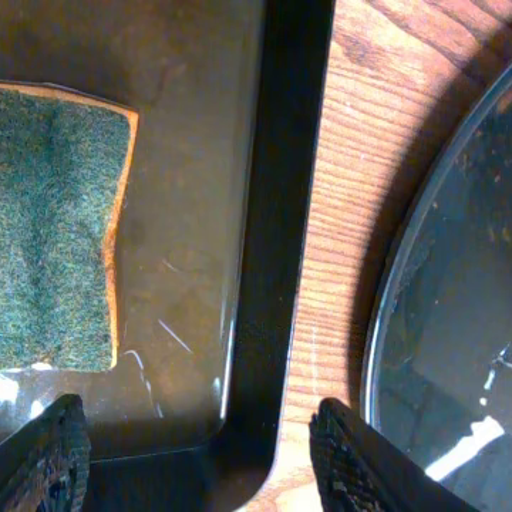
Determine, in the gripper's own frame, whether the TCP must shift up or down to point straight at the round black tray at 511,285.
down
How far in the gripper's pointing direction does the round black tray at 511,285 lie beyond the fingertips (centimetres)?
14.5 cm
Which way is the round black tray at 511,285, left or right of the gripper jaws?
right
